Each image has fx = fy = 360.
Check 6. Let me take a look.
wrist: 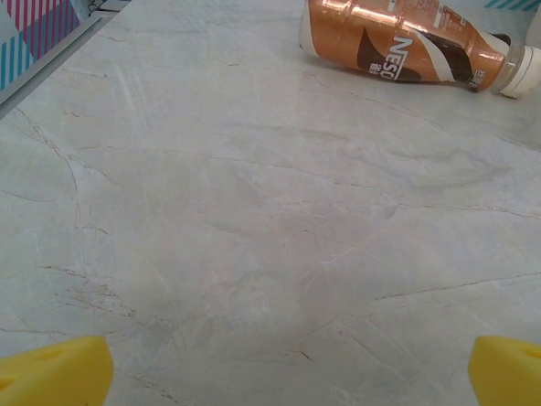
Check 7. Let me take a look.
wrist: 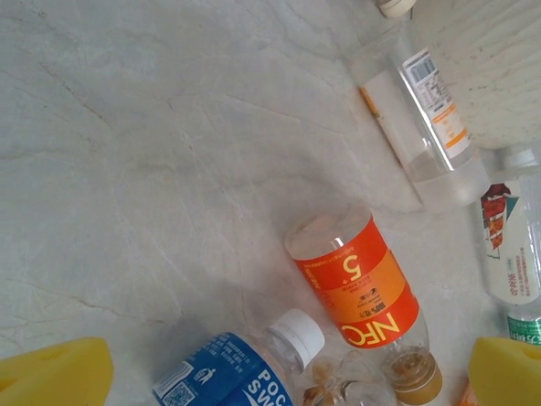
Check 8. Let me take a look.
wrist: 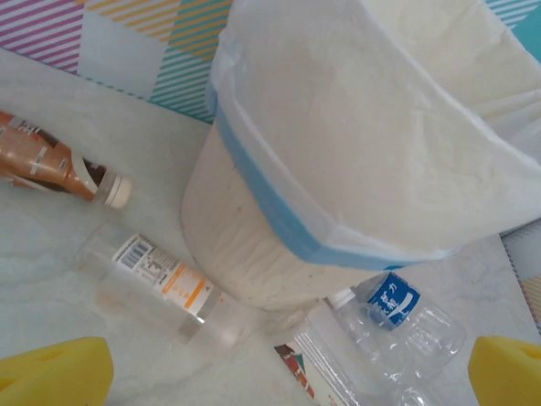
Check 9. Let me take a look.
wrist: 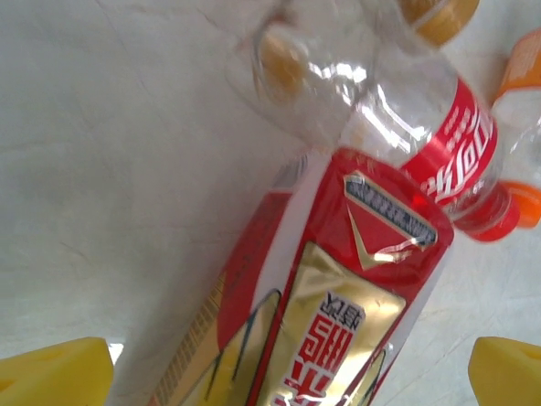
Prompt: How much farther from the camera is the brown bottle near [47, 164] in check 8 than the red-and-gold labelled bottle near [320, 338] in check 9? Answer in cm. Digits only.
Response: 20.3

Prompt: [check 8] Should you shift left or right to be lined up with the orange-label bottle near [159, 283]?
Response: left

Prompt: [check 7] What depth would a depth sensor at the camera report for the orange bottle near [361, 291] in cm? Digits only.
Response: 21.5

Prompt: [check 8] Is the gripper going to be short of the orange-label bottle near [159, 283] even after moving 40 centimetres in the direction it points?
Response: Nope

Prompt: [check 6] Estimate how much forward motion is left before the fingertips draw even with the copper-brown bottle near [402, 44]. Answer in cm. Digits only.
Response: 18.2

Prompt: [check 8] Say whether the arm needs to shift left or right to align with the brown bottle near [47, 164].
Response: left

